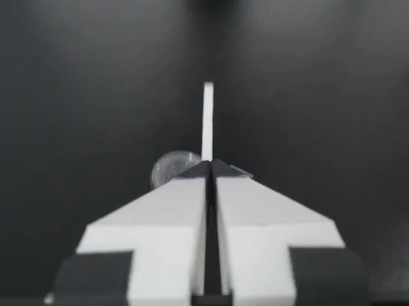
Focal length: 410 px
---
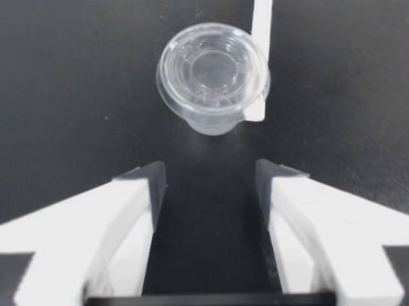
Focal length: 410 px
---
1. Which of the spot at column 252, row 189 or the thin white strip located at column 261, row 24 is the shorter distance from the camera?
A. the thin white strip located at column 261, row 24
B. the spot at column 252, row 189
B
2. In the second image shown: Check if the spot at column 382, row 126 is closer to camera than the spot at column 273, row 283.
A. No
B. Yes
A
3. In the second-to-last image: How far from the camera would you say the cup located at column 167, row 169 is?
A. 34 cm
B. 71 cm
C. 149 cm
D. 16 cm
A
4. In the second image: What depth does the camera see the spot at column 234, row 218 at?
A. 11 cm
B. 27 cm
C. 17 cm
C
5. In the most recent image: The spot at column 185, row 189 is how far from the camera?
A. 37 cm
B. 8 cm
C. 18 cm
C
